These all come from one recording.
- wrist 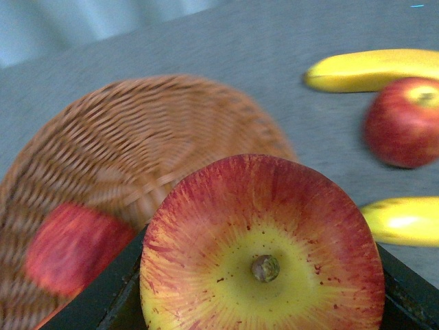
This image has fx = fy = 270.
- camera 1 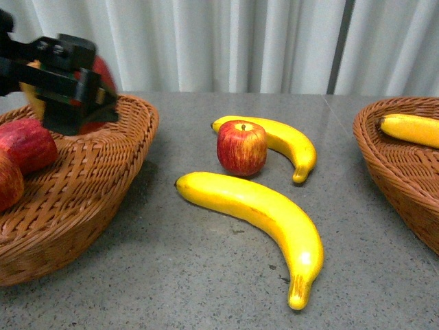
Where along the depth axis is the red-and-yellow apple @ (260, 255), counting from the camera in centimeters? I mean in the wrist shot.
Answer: 6.8 centimeters
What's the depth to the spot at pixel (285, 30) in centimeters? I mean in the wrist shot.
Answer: 36.5 centimeters
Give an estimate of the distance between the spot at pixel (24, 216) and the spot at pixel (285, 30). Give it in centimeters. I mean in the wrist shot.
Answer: 36.3 centimeters
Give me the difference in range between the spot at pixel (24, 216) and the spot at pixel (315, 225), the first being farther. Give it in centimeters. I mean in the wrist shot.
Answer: 15.0 centimeters
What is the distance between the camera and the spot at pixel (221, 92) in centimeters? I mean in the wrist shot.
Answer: 23.1 centimeters
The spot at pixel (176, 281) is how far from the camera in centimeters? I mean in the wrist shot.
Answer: 6.5 centimeters
